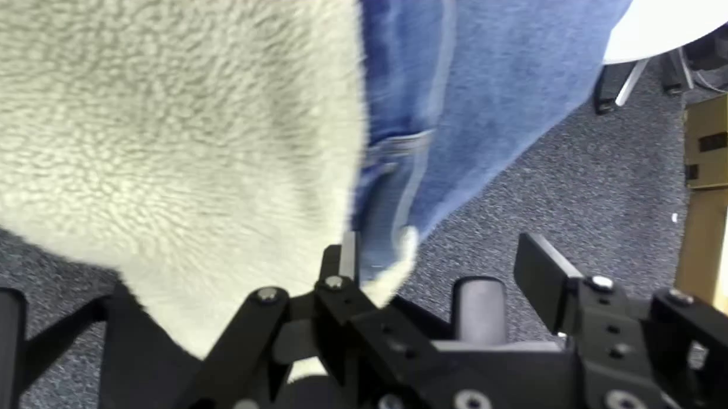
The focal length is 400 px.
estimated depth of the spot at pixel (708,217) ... 1.72 meters.
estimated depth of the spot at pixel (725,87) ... 1.89 meters.
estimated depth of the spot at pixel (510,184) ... 1.46 meters.
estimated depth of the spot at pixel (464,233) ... 1.39 meters.
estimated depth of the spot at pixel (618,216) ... 1.61 meters.
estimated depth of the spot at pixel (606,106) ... 1.60 meters.
